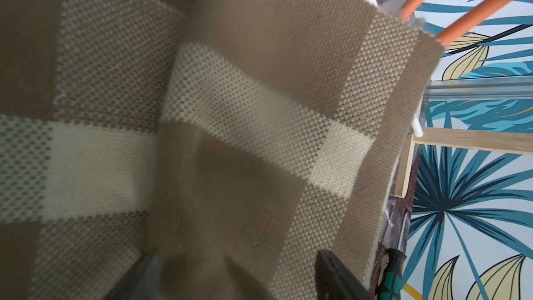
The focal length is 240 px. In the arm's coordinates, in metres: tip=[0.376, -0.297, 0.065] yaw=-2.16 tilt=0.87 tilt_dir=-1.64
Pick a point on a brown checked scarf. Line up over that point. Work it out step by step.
Brown checked scarf: pixel (110, 123)
Where the gripper would land: (184, 228)
Offset right in the picture ≈ -0.031 m
Offset up in the picture ≈ 0.050 m
Picture right, in the arm's axes = (cos(yaw), sin(yaw)) = (cos(-2.16), sin(-2.16)) = (-0.556, -0.831)
Picture up, in the arm's axes = (-sin(yaw), cos(yaw)) = (0.831, -0.556)
Move = offset right × picture right + offset up × picture up = -0.031 × (-0.556, -0.831) + 0.050 × (0.831, -0.556) = (0.059, -0.002) m
New position = tip + move = (0.376, -0.297) + (0.059, -0.002) = (0.435, -0.299) m
Length of the move = √(0.059² + (-0.002)²) = 0.059 m
Already lined up (within 0.02 m)? 0.059 ≥ 0.02, so no
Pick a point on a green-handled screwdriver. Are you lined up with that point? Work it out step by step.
Green-handled screwdriver: pixel (389, 289)
Where the gripper would land: (184, 228)
Offset right in the picture ≈ 0.341 m
Offset up in the picture ≈ -0.205 m
Picture right, in the arm's axes = (cos(yaw), sin(yaw)) = (cos(-2.16), sin(-2.16)) = (-0.556, -0.831)
Picture up, in the arm's axes = (-sin(yaw), cos(yaw)) = (0.831, -0.556)
Move = offset right × picture right + offset up × picture up = 0.341 × (-0.556, -0.831) + (-0.205) × (0.831, -0.556) = (-0.360, -0.169) m
New position = tip + move = (0.376, -0.297) + (-0.360, -0.169) = (0.016, -0.466) m
Length of the move = √((-0.360)² + (-0.169)²) = 0.398 m
Lined up (within 0.02 m)? 0.398 ≥ 0.02, so no
